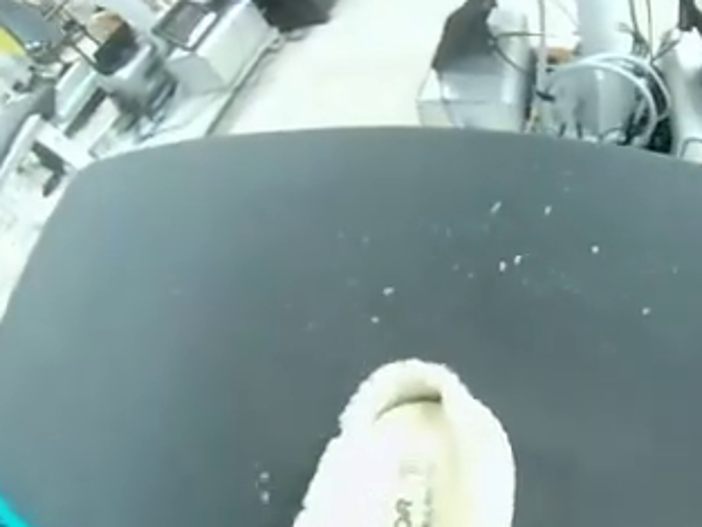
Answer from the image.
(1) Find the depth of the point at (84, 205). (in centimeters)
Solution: 49.2
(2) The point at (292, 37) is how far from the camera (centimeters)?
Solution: 206.8
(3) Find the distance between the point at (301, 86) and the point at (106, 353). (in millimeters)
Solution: 1647
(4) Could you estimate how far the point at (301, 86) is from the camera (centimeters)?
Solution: 179.4
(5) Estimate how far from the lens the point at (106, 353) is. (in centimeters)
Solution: 34.4
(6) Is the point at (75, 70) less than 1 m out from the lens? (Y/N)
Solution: N.
